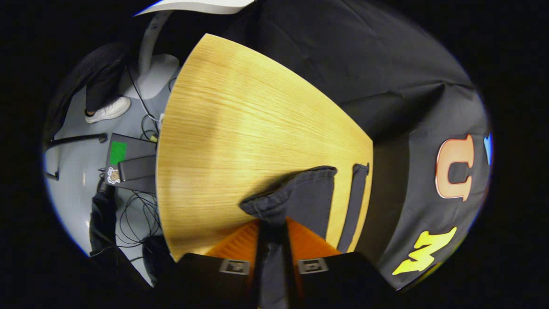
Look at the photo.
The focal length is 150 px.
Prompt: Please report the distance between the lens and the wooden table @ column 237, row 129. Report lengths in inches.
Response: about 5.0in

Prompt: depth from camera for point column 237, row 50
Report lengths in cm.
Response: about 12.2cm

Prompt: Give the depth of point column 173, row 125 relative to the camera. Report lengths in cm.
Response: about 8.7cm

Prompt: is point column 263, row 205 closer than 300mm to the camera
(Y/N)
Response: Y

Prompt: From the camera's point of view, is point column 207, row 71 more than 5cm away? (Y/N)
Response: Y

